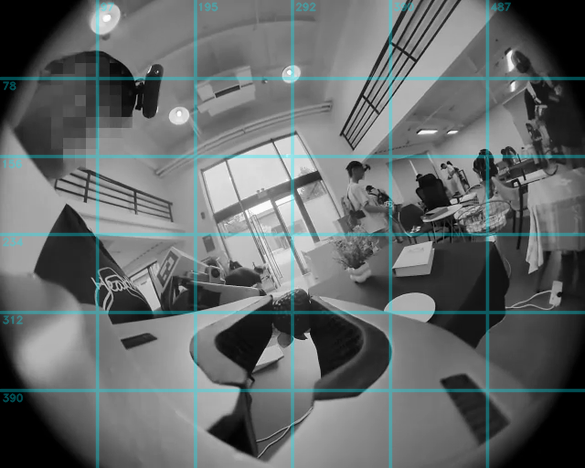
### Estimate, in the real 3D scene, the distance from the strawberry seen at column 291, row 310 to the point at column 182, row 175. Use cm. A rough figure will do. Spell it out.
Five hundred thirty-three centimetres

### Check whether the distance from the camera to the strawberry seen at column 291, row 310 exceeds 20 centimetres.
No

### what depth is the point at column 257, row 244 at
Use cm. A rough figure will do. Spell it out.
Three hundred seventy-eight centimetres

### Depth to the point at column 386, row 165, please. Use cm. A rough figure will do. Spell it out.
Three hundred eighty-two centimetres

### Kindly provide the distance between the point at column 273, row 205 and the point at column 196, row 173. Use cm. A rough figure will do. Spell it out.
Two hundred seventy centimetres

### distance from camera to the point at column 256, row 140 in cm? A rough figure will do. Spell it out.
Three hundred eighty-four centimetres

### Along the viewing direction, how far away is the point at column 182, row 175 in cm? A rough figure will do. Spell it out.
Three hundred sixty-one centimetres

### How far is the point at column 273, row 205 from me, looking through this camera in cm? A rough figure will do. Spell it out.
Three hundred ninety-three centimetres

